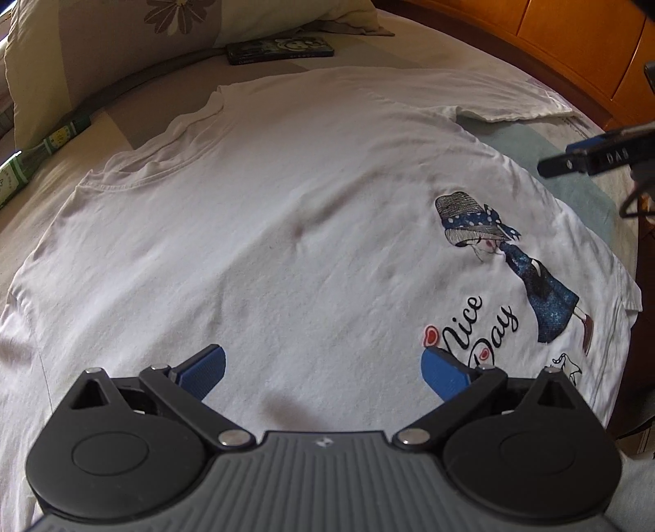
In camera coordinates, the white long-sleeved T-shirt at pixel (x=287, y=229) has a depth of 20.7 cm.
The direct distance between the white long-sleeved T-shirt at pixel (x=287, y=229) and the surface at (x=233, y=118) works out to 15.4 cm.
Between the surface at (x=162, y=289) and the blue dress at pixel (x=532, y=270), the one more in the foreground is the surface at (x=162, y=289).
